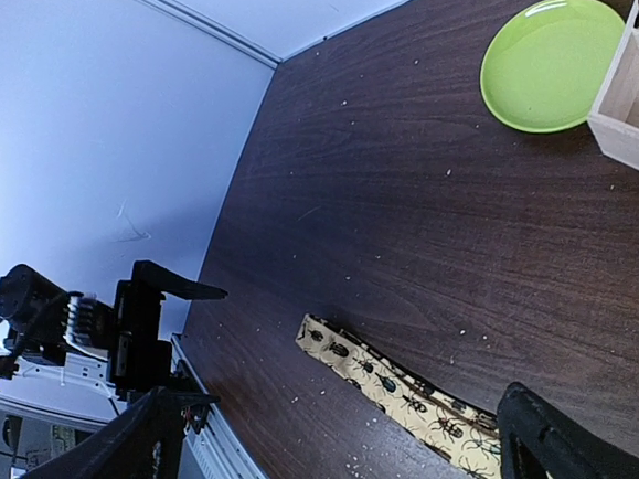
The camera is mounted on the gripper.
> To tow the wooden tray at column 634, row 116 further from the centre of the photo, which side of it should the rope be tied to, left or right?
right
> Would turning the camera right reduce the error in centring the wooden tray at column 634, row 116?
yes
